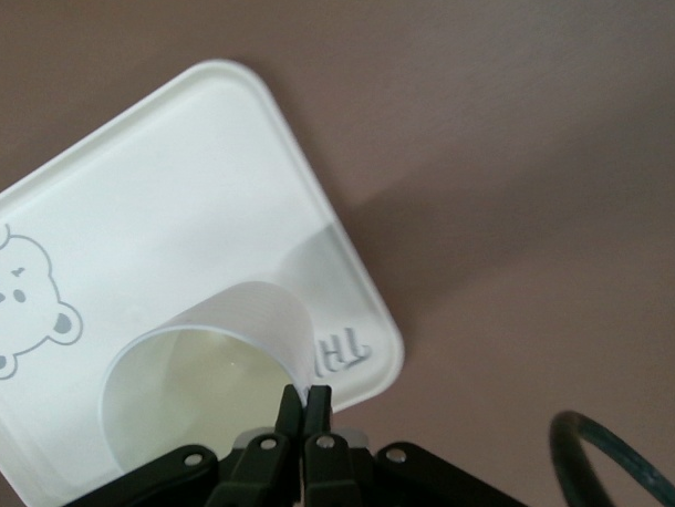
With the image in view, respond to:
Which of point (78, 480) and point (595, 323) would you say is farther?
point (78, 480)

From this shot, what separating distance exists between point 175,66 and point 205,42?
2.3cm

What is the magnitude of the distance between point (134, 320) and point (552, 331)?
268 millimetres

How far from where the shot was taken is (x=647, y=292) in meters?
0.250

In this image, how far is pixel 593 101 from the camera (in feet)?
0.755

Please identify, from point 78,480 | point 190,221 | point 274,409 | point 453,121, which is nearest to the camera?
point 274,409

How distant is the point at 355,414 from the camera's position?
0.939 ft

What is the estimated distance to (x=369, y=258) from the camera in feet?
0.859

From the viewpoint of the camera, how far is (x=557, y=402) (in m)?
0.271

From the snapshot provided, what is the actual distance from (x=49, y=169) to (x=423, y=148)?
0.227m

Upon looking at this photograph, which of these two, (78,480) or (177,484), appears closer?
(177,484)

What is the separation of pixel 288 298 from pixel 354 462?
0.479ft

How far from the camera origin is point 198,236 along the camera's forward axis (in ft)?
0.872

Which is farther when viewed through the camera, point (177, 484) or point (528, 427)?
point (528, 427)

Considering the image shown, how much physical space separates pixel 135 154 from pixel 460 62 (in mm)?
196

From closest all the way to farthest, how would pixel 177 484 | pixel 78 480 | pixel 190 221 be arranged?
1. pixel 177 484
2. pixel 190 221
3. pixel 78 480

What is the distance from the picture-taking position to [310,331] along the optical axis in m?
0.254

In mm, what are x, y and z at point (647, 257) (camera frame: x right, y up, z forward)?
(179, -2, 246)

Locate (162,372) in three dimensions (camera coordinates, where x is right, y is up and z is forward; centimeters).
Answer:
(-8.1, -5.5, 19.6)

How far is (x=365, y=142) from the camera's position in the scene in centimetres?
24.7

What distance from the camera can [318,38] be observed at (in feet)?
0.777

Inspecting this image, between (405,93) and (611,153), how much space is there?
4.66 inches

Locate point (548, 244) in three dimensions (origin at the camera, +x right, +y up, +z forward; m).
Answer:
(0.123, 0.005, 0.249)
